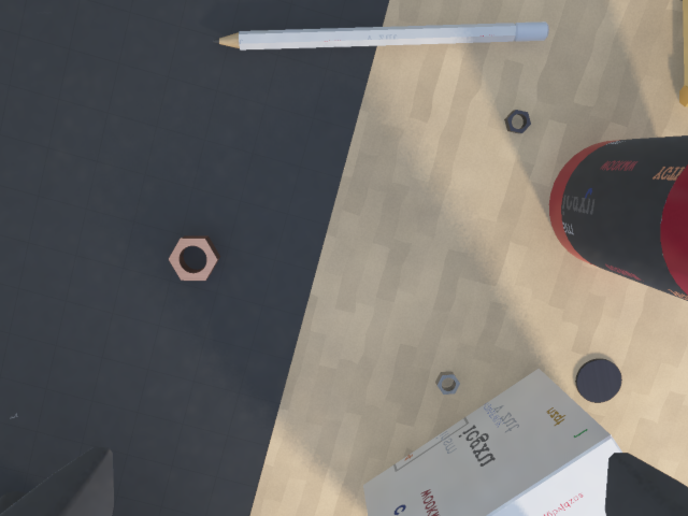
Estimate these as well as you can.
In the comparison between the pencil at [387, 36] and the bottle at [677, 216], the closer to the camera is the bottle.
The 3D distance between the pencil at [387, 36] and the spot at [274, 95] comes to 56mm.
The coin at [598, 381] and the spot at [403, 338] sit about 97mm from each other.
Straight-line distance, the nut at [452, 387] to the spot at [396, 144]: 119mm.
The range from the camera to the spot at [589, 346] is 312mm.
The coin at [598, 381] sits 313mm from the camera.
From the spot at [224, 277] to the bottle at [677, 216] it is 189mm.
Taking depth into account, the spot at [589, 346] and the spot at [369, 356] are 106mm apart.
